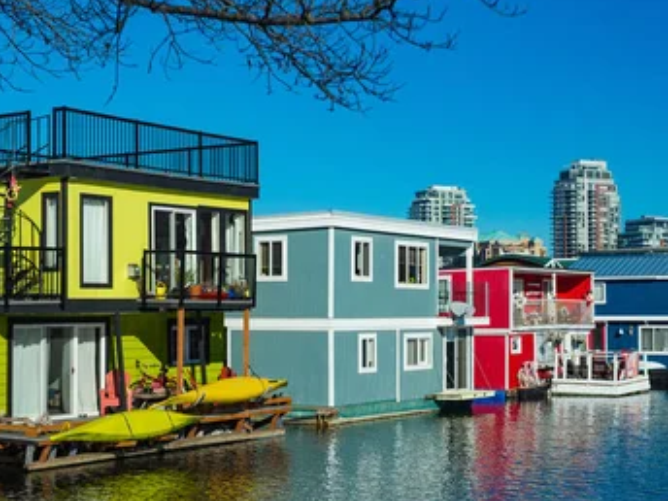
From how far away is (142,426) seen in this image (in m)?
29.2

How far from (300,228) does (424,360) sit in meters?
8.25

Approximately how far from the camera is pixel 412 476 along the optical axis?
2799 cm

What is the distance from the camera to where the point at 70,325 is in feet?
102

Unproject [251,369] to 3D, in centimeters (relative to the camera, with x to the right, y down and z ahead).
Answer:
(-300, 434, 4077)

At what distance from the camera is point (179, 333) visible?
104 ft

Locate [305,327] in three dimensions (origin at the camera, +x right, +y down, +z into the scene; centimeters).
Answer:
(-100, 274, 3994)

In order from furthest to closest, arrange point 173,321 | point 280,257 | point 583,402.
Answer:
1. point 583,402
2. point 280,257
3. point 173,321

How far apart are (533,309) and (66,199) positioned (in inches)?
1075

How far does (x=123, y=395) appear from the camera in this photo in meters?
31.8

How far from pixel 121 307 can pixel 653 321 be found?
4019 cm

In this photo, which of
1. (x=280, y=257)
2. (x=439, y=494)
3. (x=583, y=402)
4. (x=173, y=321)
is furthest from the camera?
(x=583, y=402)

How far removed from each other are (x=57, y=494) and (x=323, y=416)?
47.8 feet

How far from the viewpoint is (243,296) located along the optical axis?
35030 millimetres

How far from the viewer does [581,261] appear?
70.9m

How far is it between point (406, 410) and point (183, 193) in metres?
13.6

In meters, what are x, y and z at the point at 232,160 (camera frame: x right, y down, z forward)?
(-3.21, -2.84, 35.57)

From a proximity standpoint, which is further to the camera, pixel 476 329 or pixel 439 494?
pixel 476 329

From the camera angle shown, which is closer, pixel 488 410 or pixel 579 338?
pixel 488 410

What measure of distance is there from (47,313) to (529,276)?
30851 mm

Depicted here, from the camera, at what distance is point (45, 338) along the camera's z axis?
30594 mm

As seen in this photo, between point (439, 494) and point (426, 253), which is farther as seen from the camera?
point (426, 253)

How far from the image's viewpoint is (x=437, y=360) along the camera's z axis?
45368 mm
